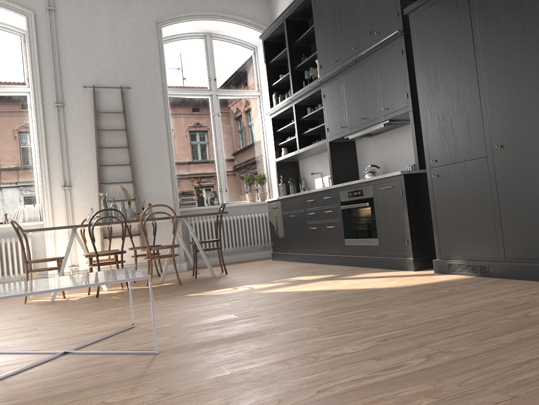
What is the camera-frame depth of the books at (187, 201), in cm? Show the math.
Edges: (179, 201), (196, 201)
Physical size parallel to the image plane ≈ 27.2 cm
Apparent size = 196 - 179 = 17 px
Focal length ≈ 470 px
Depth = focal length * physical size / apparent size = 470 * 27.2 / 17 = 752.0 cm
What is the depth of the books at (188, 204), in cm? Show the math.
Edges: (179, 204), (196, 203)
Physical size parallel to the image plane ≈ 27.0 cm
Apparent size = sqrt((196 - 179)^2 + (204 - 203)^2) = 17 px
Depth = focal length * physical size / apparent size = 470 * 27.0 / 17 = 746.5 cm
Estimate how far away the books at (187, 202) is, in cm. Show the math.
Edges: (179, 202), (196, 202)
Physical size parallel to the image plane ≈ 27.4 cm
Apparent size = 196 - 179 = 17 px
Depth = focal length * physical size / apparent size = 470 * 27.4 / 17 = 757.5 cm
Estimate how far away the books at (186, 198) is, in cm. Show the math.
Edges: (179, 198), (195, 198)
Physical size parallel to the image plane ≈ 26.2 cm
Apparent size = 195 - 179 = 16 px
Depth = focal length * physical size / apparent size = 470 * 26.2 / 16 = 769.6 cm
